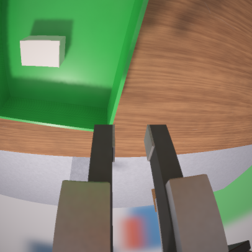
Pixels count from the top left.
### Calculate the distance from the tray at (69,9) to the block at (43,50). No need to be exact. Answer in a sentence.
They're about 5 cm apart.

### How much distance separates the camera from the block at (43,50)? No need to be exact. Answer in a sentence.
That's 11 cm.

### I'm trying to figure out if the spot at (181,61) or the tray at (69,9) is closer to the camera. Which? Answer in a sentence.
The tray at (69,9) is closest.

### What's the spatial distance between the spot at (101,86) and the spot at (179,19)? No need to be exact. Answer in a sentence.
They're about 12 cm apart.

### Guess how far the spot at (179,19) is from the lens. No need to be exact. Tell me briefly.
Looks like 12 cm.

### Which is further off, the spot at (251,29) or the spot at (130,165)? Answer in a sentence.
The spot at (130,165) is deeper.

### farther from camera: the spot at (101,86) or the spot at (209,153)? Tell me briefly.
The spot at (209,153), I'd say.

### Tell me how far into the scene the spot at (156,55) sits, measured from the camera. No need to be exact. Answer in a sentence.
That's 15 cm.

